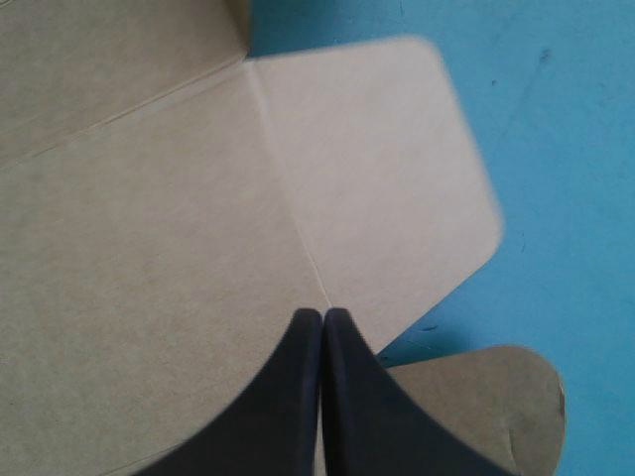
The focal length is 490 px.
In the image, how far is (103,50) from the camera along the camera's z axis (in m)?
0.30

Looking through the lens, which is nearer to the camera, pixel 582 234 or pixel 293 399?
pixel 293 399

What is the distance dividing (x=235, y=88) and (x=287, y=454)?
0.872ft

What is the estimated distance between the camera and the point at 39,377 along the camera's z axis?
27.3 cm

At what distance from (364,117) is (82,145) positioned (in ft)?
0.56

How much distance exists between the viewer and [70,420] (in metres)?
0.27

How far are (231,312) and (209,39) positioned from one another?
0.17m

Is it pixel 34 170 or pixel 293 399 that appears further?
pixel 34 170

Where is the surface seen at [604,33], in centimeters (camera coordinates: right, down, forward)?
(18.1, -11.5, 31.1)

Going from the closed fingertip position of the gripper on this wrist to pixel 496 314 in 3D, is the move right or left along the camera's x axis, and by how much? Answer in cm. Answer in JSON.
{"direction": "right", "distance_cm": 10.1}

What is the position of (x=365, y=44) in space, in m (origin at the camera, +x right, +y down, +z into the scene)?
(0.031, -0.108, 0.310)

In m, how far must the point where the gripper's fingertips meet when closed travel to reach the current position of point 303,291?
0.16

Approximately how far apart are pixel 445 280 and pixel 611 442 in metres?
0.12

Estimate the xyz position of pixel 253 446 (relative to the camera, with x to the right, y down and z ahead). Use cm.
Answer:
(-0.8, 3.1, 6.5)

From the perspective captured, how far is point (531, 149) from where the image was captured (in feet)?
0.98

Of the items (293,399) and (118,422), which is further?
(118,422)

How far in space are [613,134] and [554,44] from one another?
6.7cm

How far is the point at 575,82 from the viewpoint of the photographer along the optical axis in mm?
305

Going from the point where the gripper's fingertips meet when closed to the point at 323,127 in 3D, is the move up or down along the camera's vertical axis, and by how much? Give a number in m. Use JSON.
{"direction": "up", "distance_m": 0.086}

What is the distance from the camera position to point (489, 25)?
0.31m

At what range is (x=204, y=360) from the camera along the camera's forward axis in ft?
0.90

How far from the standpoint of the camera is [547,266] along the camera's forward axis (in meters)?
0.29

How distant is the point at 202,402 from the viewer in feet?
0.89

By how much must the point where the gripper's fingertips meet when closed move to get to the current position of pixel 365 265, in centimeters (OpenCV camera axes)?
(2.7, -0.3, 16.1)

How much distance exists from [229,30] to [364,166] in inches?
4.74
